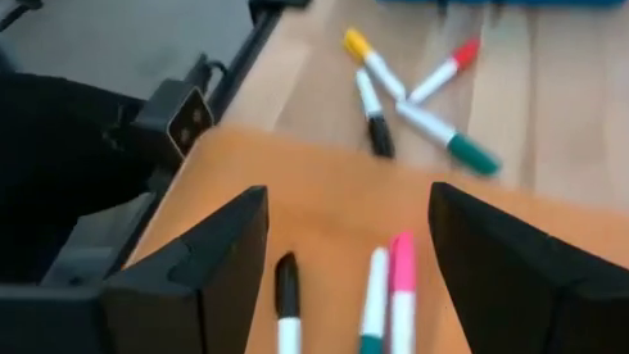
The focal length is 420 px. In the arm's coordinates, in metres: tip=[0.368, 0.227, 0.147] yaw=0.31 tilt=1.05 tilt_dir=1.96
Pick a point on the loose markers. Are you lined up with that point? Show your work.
Loose markers: at (413, 100)
Where the gripper would land, going straight down: (357, 336)
Gap right in the picture: about 0.056 m
Gap up in the picture: about 0.168 m
Picture right, in the arm's axes = (cos(yaw), sin(yaw)) = (cos(0.31), sin(0.31)) = (0.952, 0.305)
Picture up, in the arm's axes = (-sin(yaw), cos(yaw)) = (-0.305, 0.952)
Move = gap right * picture right + gap up * picture up = 0.056 * (0.952, 0.305) + 0.168 * (-0.305, 0.952) = (0.002, 0.177) m
New position = tip + move = (0.368, 0.227) + (0.002, 0.177) = (0.370, 0.404) m
Length of the move = sqrt(0.002^2 + 0.177^2) = 0.177 m
Lined up (within 0.02 m)? 0.177 >= 0.02, so no
